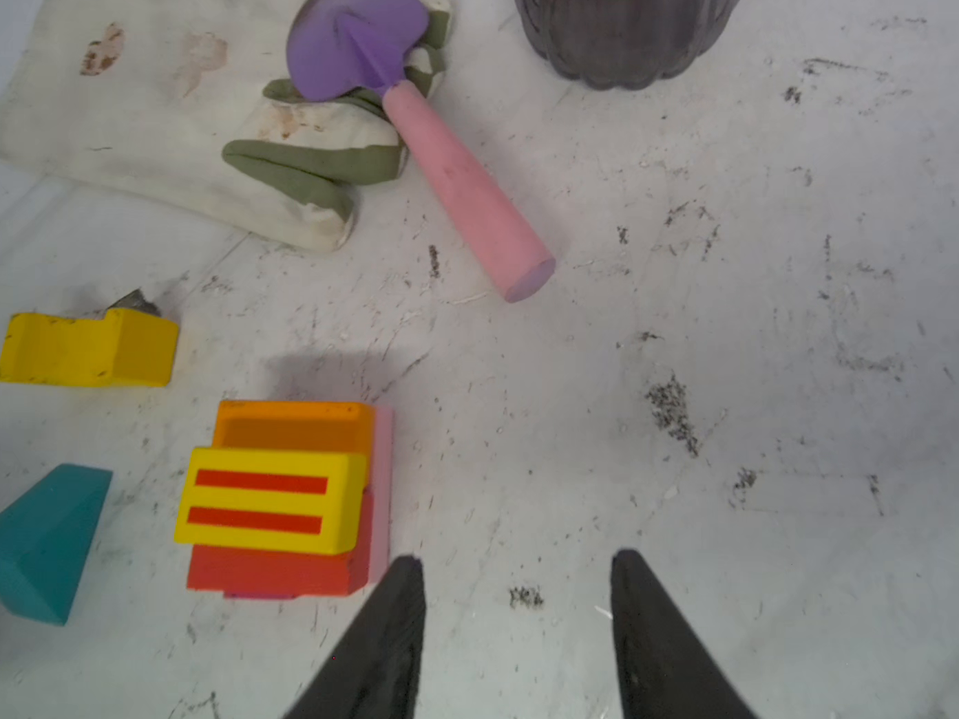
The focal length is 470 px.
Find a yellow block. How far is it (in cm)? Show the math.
Pixel: (118, 351)
Edge pixels: (87, 319), (87, 386)
Size in pixels = 386 - 319 = 67 px
Actual size: about 2.9 cm
Depth = focal length * actual size / size in pixels = 470 * 2.9 / 67 = 20.3 cm
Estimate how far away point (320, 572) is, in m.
0.154
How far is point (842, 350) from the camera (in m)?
0.175
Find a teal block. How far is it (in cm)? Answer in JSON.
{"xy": [26, 554], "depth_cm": 17.8}
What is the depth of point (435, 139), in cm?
19.2
